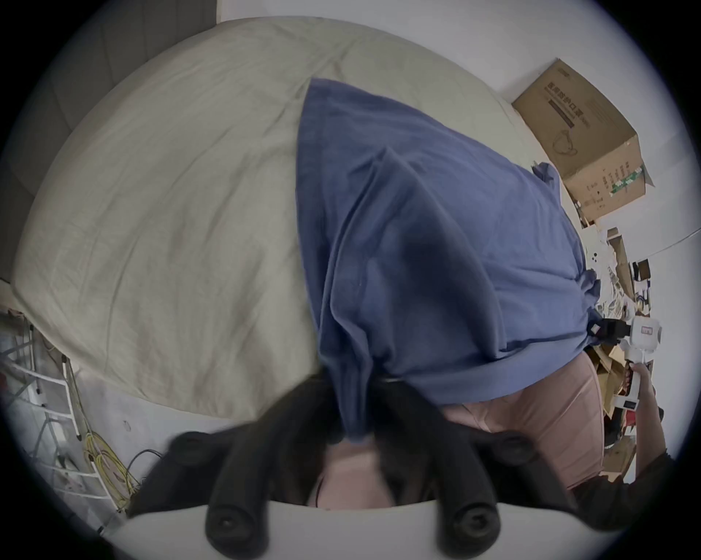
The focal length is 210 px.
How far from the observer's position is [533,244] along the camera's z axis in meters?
0.191
